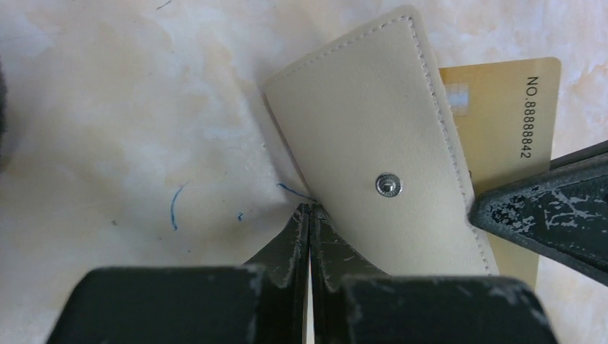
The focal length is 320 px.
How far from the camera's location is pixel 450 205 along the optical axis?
0.109m

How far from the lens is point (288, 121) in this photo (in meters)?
0.131

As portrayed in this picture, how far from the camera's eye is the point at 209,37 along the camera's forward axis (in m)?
0.138

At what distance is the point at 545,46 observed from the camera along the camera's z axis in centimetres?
21.4

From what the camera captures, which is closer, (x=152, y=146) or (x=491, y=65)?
(x=491, y=65)

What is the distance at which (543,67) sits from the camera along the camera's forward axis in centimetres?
9.0

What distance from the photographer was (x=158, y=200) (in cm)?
13.2

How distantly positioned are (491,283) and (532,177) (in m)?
0.082

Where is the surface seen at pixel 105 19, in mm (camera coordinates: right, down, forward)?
(-78, -60, 125)

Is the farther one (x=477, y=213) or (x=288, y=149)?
(x=288, y=149)

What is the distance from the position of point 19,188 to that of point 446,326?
0.146 m

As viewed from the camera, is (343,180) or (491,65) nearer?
(491,65)

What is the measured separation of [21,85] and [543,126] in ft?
0.583

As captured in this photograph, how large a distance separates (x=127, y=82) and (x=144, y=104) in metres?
0.010

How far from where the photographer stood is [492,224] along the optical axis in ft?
0.340

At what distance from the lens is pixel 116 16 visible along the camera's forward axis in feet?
0.414

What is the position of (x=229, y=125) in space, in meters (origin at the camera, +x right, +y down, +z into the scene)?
(-0.033, -0.021, 0.142)

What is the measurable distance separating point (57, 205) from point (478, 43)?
23.2 centimetres

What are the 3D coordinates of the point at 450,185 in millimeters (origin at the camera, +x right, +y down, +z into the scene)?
(50, 5, 107)

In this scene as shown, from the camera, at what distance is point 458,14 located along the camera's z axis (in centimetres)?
18.7

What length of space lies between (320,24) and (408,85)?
7.7 centimetres
